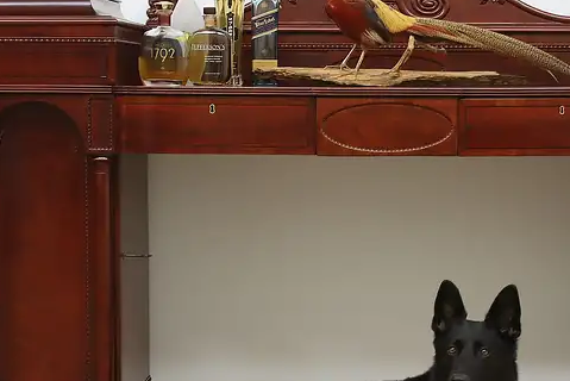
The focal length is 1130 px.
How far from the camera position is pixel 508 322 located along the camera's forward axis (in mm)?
2642

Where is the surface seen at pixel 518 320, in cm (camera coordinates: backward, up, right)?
(-266, -31, 56)

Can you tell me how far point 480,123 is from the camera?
287 centimetres

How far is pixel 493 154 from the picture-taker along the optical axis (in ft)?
9.46

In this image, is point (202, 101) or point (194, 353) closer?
point (202, 101)

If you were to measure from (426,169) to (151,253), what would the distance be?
2.92 feet

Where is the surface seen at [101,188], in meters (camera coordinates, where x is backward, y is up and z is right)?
(-2.97, 0.00, -0.47)

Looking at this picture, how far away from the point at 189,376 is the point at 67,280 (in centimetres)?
67

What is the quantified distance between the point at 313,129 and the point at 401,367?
96 centimetres

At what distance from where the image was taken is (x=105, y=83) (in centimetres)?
296

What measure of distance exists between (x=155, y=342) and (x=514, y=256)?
1.15 metres

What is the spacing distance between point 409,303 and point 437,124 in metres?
0.79

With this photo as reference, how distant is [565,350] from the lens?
3435 millimetres

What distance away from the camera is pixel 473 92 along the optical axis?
2.88m

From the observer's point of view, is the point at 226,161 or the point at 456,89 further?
the point at 226,161

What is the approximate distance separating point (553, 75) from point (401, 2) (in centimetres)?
51

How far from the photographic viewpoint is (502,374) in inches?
102

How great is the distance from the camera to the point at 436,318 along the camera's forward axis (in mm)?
2694

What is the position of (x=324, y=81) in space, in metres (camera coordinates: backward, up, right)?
(-3.07, 0.30, 0.11)

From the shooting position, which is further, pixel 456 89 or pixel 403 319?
pixel 403 319

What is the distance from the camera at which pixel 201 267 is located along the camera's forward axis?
3.53 m
